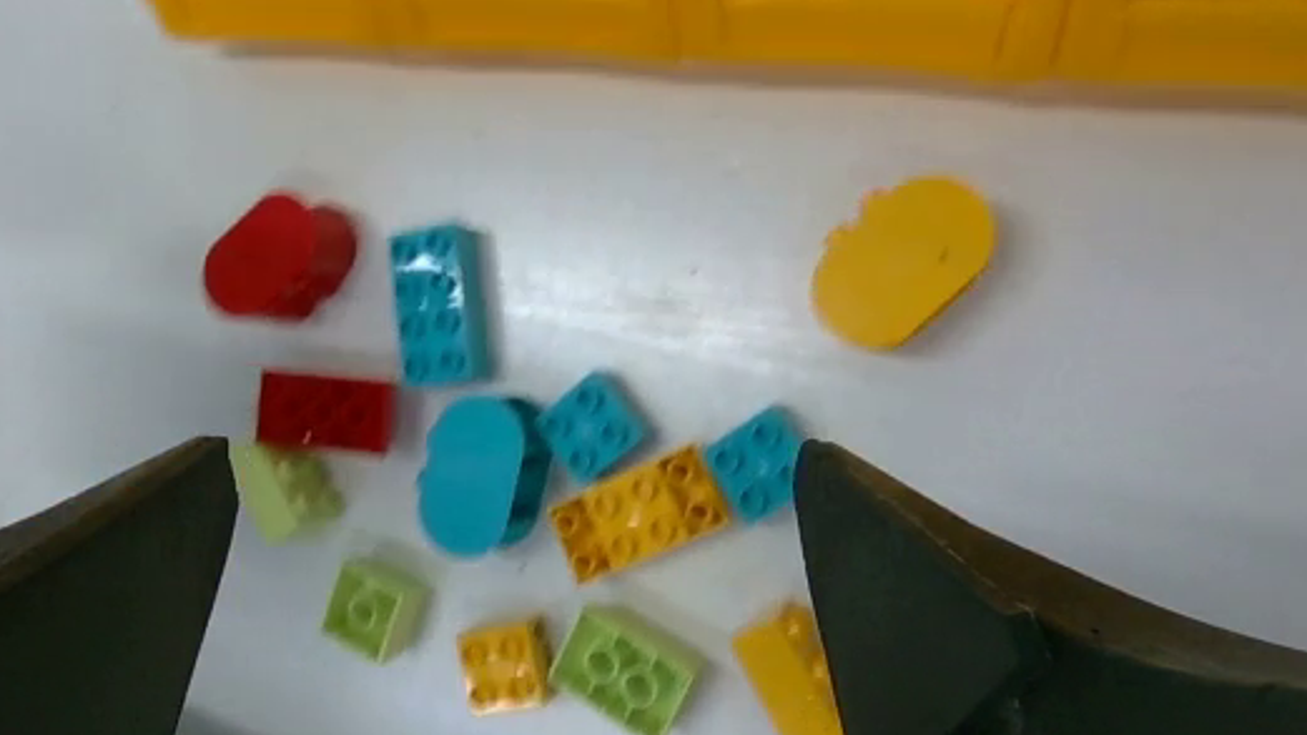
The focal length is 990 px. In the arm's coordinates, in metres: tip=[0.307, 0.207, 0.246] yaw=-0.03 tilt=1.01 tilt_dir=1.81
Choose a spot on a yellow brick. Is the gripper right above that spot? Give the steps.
Yellow brick: pixel (502, 658)
Where the gripper would land: (771, 444)
Error right in the image: about -0.102 m
Error up in the image: about -0.082 m
Image right, in the arm's axes = (cos(yaw), sin(yaw)) = (cos(-0.03), sin(-0.03)) = (1.000, -0.030)
Image up, in the arm's axes = (-sin(yaw), cos(yaw)) = (0.030, 1.000)
Move = error right * image right + error up * image up = -0.102 * (1.000, -0.030) + (-0.082) * (0.030, 1.000) = (-0.104, -0.079) m
New position = tip + move = (0.307, 0.207) + (-0.104, -0.079) = (0.203, 0.128) m
Length of the move = sqrt((-0.104)^2 + (-0.079)^2) = 0.131 m
Lined up (within 0.02 m)? 0.131 >= 0.02, so no
